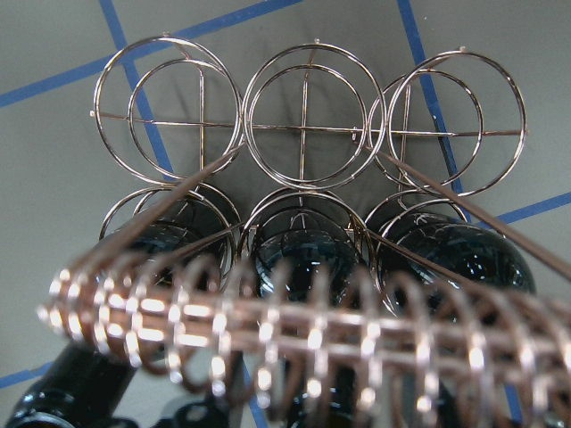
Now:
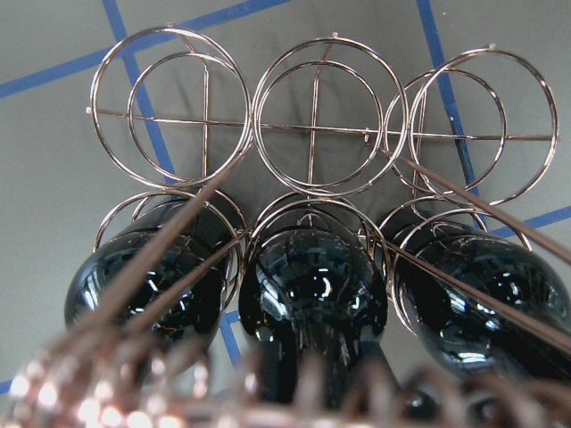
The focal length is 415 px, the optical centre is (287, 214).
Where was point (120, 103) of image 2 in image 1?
[121, 107]
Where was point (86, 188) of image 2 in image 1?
[89, 188]
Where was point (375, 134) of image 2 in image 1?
[360, 132]
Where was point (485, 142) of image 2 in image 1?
[466, 138]
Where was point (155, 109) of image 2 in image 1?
[154, 112]
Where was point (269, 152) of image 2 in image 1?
[262, 150]
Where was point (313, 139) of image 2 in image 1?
[304, 138]
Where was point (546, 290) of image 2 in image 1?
[511, 271]
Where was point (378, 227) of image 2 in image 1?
[364, 219]
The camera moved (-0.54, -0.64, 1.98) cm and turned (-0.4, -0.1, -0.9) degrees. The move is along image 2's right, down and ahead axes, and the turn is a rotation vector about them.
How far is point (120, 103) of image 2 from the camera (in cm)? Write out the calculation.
In image 1: (121, 107)
Lens distortion: small
Corrected for the turn = (121, 107) rotated by (0.4, 0.1, 0.9) degrees = (123, 101)
Parallax in x = 123 - 120 = 3 px, too small to triangulate
Estimated depth ≈ 33.6 cm
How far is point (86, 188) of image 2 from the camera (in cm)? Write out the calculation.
In image 1: (89, 188)
Lens distortion: small
Corrected for the turn = (89, 188) rotated by (0.4, 0.1, 0.9) degrees = (90, 182)
Parallax in y = 182 - 188 = -6 px, too small to triangulate
Estimated depth ≈ 34.6 cm
